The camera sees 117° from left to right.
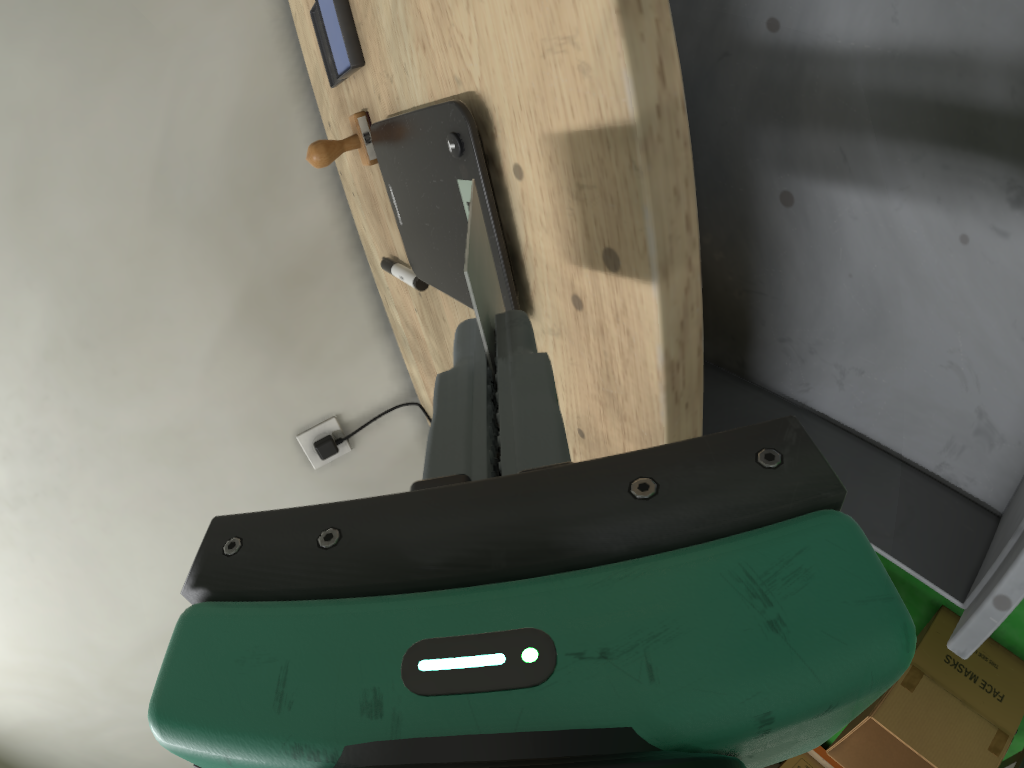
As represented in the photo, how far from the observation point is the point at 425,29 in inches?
11.34

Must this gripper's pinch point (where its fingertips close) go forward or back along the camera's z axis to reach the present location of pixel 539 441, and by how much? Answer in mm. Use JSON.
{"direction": "back", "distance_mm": 61}

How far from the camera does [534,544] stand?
6.7 centimetres

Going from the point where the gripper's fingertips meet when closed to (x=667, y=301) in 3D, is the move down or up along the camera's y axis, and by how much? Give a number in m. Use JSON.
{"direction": "up", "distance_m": 0.027}

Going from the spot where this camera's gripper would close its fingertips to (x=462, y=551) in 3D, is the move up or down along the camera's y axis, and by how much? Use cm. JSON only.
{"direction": "down", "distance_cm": 3.8}

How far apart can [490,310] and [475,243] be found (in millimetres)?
23

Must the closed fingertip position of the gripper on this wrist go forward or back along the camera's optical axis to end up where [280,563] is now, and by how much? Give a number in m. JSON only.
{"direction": "back", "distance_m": 0.092}

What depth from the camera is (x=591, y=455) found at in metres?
0.385

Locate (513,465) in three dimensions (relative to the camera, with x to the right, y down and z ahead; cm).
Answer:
(0.0, 1.7, 10.0)

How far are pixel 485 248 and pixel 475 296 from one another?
85 mm

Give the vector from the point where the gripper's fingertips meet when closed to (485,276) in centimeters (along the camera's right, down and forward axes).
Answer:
(-0.5, -2.4, 1.1)

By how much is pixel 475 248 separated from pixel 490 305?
0.022 metres

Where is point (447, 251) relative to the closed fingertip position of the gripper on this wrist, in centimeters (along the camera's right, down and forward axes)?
(-4.8, -9.5, 23.6)

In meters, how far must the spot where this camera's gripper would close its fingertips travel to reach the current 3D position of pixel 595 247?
0.122

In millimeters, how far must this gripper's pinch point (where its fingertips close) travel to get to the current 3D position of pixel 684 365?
146

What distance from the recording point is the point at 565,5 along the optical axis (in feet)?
0.592

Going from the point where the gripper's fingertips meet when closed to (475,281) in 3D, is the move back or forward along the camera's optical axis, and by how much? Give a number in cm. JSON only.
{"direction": "back", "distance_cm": 2.8}

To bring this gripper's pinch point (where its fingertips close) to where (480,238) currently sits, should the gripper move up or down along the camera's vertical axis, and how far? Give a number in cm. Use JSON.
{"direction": "up", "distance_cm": 4.2}

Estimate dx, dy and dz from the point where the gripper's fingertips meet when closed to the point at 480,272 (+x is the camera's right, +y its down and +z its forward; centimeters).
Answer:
(-0.5, -2.2, -0.6)

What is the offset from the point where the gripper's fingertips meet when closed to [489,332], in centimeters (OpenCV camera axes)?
(-0.2, -0.1, -1.6)
